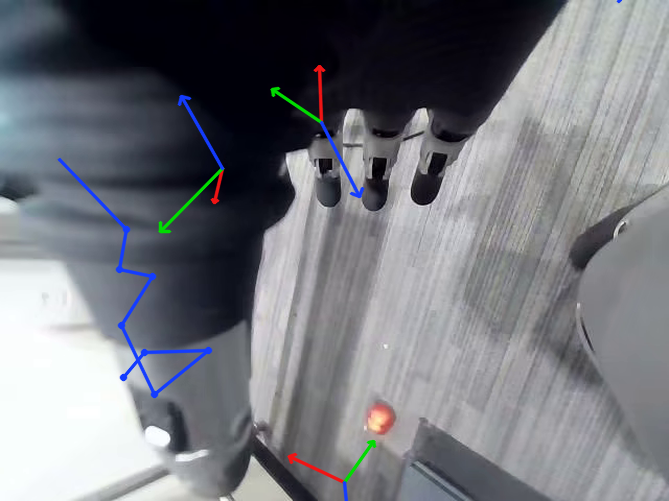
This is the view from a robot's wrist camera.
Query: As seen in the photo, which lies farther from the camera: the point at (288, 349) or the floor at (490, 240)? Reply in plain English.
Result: The point at (288, 349) is deeper.
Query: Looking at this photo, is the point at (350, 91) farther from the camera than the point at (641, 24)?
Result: No.
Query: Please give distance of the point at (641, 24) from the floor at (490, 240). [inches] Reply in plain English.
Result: Just about 15.0 inches.
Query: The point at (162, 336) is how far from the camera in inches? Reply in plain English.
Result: Its depth is about 2.5 inches.
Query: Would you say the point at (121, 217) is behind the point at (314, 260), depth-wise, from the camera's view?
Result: No.
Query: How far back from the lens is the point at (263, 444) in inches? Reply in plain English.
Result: Maybe 36.6 inches.
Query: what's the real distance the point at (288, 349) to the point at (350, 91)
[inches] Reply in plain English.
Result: It comes to 34.2 inches.
